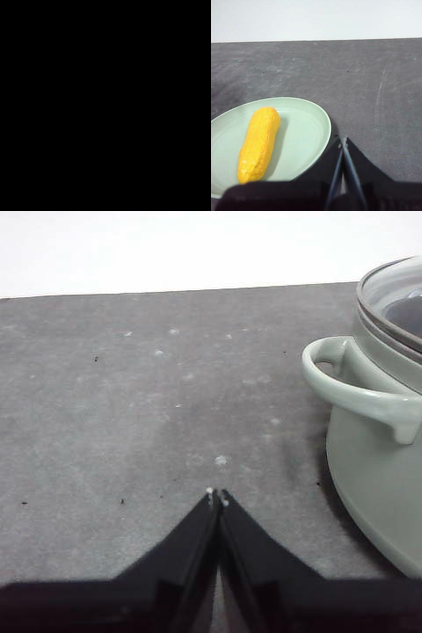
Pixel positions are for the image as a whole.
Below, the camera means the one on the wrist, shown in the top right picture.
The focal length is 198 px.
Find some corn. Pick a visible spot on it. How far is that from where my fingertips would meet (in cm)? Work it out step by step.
Where the fingertips would meet: at (343, 143), depth ≈ 13.4 cm
Corn: at (258, 142), depth ≈ 25.7 cm
Ahead = object depth − fingertip depth = 25.7 − 13.4 = 12.3 cm
Right of the fingertips ≈ -10.9 cm
Down from the fingertips ≈ 2.3 cm
Straight-line distance = √(ahead² + right² + down²) = √(12.3² + (-10.9)² + 2.3²) = 16.6 cm
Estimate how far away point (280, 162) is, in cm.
27.2
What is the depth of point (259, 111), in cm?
31.3
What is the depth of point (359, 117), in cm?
35.3
